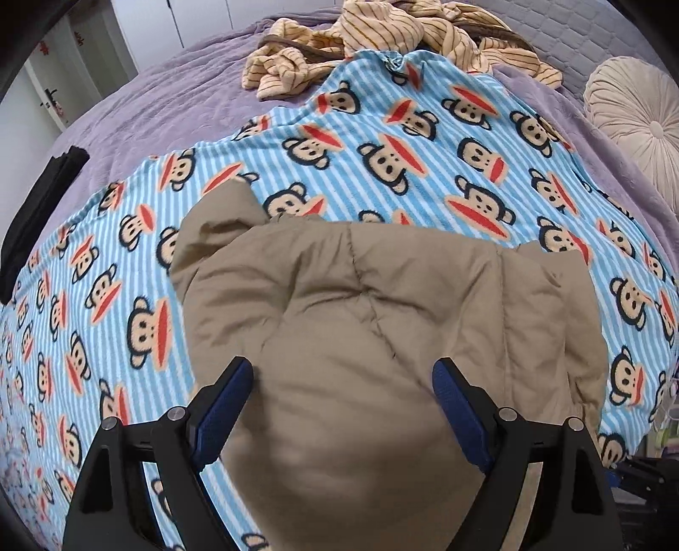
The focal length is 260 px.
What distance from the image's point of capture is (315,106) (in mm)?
320

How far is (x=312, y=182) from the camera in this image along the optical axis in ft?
0.947

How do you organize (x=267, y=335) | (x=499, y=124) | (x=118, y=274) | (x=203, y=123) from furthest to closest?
(x=203, y=123) → (x=499, y=124) → (x=118, y=274) → (x=267, y=335)

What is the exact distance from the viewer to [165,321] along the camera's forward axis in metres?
0.227

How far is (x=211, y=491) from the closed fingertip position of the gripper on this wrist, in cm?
18.9

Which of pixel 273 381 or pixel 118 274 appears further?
pixel 118 274

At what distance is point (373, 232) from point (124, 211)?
400 millimetres

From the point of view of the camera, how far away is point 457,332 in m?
0.118

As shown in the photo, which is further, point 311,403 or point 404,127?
point 404,127

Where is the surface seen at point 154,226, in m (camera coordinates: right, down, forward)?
(-0.254, -0.085, 0.281)

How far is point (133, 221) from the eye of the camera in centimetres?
28.4

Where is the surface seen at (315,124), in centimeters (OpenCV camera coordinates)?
(-3.6, -22.3, 30.2)

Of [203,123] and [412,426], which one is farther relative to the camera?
[203,123]

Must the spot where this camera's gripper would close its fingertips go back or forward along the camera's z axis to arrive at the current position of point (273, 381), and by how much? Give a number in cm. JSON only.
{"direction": "back", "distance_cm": 1.9}

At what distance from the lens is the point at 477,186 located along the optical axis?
0.259 metres

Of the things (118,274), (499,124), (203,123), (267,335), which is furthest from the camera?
(203,123)

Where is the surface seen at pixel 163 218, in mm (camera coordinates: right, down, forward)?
(-244, -98, 288)

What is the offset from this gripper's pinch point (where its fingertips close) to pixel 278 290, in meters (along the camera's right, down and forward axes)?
(-0.032, -0.034, 0.001)

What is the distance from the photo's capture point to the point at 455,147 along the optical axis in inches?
11.45

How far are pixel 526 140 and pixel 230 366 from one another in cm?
43.9

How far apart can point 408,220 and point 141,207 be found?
375 mm

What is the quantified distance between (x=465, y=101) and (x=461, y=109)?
0.62 inches

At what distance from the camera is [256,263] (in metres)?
0.133

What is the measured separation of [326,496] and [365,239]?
0.124 meters

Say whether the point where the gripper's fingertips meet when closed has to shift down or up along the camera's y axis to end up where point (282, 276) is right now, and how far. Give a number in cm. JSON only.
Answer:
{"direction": "up", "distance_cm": 4.1}

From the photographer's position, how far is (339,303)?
5.07 inches

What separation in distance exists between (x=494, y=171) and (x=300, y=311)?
0.309m
